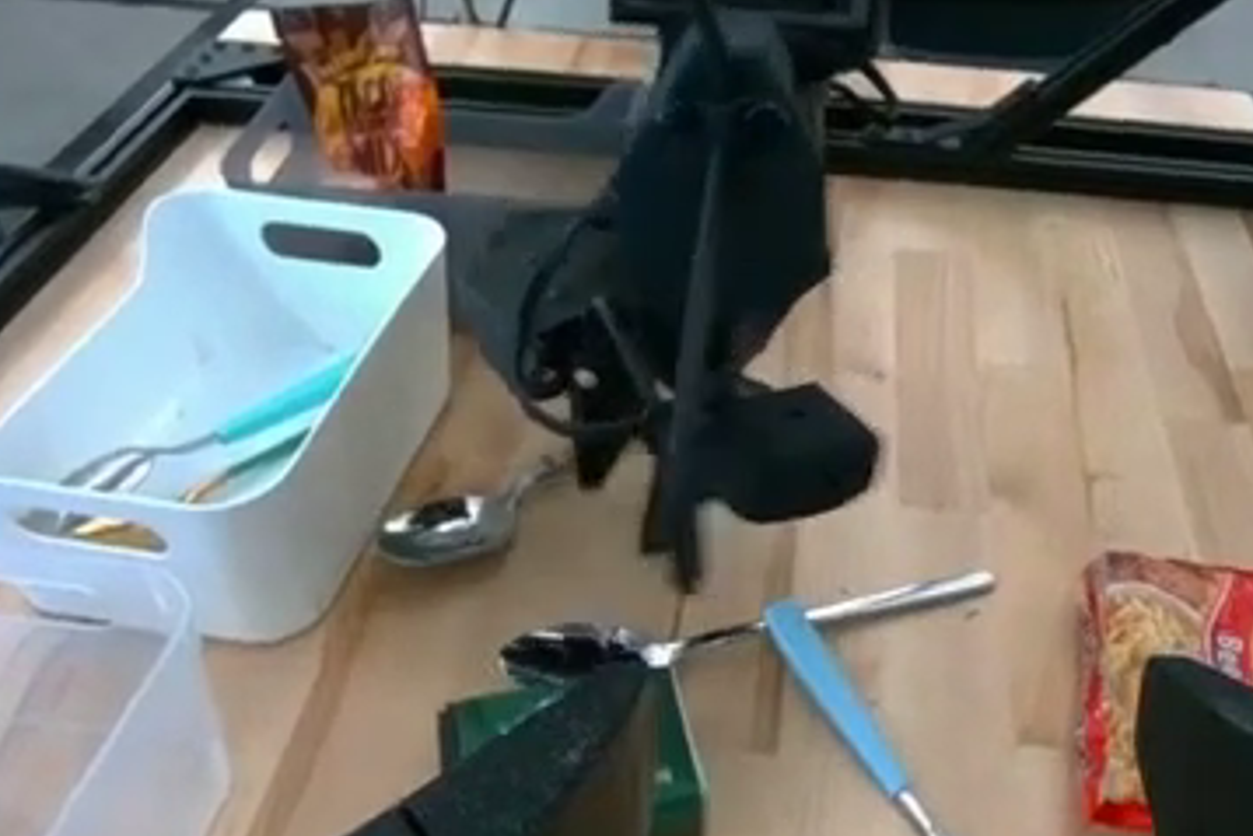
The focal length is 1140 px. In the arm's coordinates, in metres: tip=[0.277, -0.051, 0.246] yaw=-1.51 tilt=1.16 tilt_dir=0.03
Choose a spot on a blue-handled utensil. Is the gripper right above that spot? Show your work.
Blue-handled utensil: at (852, 732)
Where the gripper would land: below the picture
Offset right in the picture ≈ 0.027 m
Offset up in the picture ≈ 0.177 m
Picture right, in the arm's axes = (cos(yaw), sin(yaw)) = (cos(-1.51), sin(-1.51)) = (0.061, -0.998)
Picture up, in the arm's axes = (-sin(yaw), cos(yaw)) = (0.998, 0.061)
Move = offset right * picture right + offset up * picture up = 0.027 * (0.061, -0.998) + 0.177 * (0.998, 0.061) = (0.178, -0.016) m
New position = tip + move = (0.277, -0.051) + (0.178, -0.016) = (0.455, -0.067) m
Length of the move = sqrt(0.178^2 + (-0.016)^2) = 0.179 m
Lined up (within 0.02 m)? 0.179 >= 0.02, so no
